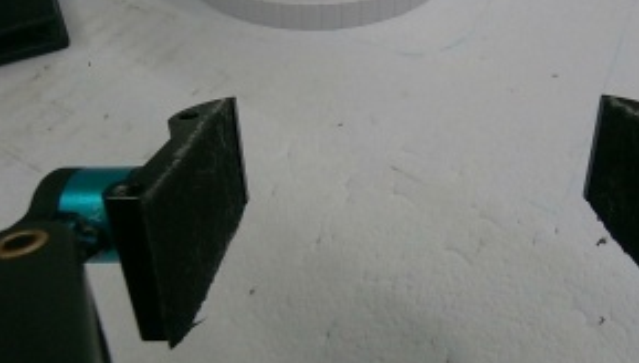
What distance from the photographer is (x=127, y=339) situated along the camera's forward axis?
0.157 metres

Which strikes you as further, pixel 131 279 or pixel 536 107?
pixel 536 107

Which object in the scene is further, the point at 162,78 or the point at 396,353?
the point at 162,78

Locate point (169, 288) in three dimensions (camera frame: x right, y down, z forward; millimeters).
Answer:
(-24, 17, 82)

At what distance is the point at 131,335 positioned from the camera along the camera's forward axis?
157mm

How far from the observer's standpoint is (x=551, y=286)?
154mm

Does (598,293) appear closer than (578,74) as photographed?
Yes

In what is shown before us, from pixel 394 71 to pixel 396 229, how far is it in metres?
0.085

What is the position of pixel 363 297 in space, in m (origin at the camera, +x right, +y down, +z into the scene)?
(0.015, 0.038, 0.158)

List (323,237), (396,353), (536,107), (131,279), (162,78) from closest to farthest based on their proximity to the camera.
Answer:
(131,279), (396,353), (323,237), (536,107), (162,78)

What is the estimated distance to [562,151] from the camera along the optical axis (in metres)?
0.187

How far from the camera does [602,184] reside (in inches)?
3.96

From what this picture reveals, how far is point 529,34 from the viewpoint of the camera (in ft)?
0.766

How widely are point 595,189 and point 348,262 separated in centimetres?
8.5

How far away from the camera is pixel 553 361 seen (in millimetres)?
141

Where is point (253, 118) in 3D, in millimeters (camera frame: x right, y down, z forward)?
(-27, -27, 209)

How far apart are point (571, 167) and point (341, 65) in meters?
0.112

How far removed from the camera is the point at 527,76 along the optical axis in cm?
21.4

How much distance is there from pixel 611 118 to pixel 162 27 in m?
0.220

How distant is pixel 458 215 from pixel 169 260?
11.8 centimetres

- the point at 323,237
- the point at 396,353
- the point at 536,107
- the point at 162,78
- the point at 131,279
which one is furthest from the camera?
the point at 162,78

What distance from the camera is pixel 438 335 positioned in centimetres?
14.9

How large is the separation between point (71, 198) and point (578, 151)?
0.588 ft
